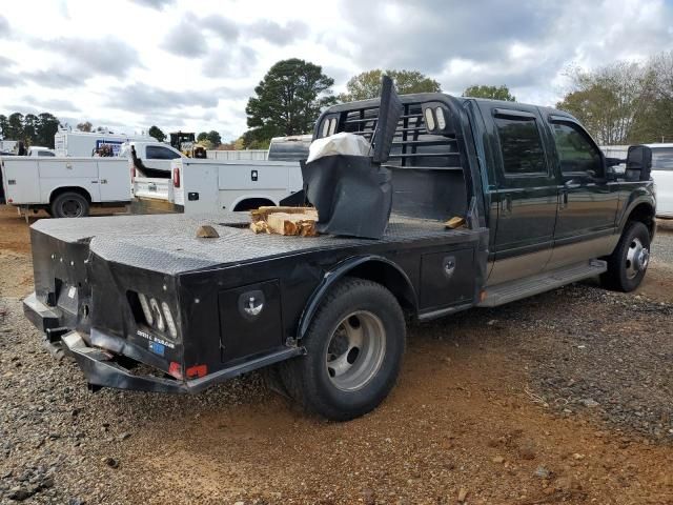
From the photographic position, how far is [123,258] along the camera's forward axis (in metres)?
2.84

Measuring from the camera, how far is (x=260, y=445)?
10.2 feet

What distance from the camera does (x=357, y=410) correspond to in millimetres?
3354

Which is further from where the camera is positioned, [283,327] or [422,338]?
[422,338]

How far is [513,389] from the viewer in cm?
385

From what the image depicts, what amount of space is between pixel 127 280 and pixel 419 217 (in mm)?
2773

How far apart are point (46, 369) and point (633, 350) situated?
4.59m

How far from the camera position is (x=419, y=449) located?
3059 millimetres

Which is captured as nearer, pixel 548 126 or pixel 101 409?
pixel 101 409

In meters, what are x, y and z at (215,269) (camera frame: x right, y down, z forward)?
(-0.56, 0.08, 2.58)

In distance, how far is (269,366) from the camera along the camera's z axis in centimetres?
315

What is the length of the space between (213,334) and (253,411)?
1080 millimetres

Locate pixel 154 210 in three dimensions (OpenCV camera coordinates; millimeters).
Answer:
(-3275, -746, 9984)

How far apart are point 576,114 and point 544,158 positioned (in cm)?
2900

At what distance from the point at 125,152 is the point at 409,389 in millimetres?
15385

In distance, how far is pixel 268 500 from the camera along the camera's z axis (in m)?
2.62

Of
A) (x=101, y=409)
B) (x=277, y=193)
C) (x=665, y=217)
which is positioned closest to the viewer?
(x=101, y=409)

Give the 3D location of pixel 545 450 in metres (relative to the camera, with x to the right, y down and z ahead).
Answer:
(1.14, 1.09, 3.05)

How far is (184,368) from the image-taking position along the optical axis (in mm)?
2562

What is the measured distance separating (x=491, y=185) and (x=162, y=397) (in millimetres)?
2912

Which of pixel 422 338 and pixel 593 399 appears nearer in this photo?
pixel 593 399

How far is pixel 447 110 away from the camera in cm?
435

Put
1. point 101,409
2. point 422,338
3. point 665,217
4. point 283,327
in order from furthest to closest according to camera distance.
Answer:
point 665,217, point 422,338, point 101,409, point 283,327
